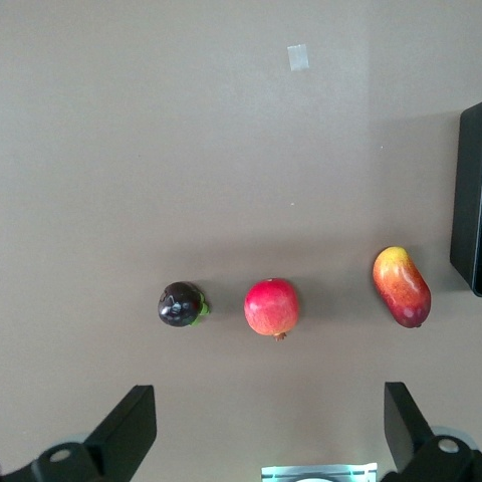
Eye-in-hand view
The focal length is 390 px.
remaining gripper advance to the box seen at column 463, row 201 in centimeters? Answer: 35.5
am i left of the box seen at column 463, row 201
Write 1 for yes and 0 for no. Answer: 1
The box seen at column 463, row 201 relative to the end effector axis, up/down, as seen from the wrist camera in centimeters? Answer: up: 8.9
